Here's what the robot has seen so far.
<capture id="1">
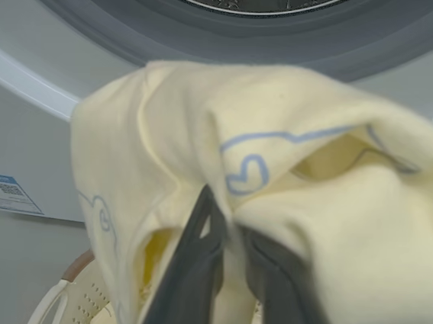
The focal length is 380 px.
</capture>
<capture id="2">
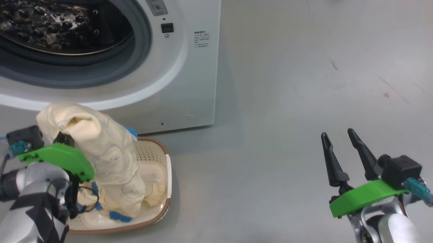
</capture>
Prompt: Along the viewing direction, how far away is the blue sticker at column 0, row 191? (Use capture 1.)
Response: 17.6 in

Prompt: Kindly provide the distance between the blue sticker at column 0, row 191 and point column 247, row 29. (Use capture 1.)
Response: 13.9 in

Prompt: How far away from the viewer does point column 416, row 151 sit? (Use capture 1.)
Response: 3.5 in

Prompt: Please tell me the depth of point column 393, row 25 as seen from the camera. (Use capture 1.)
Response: 8.8 in

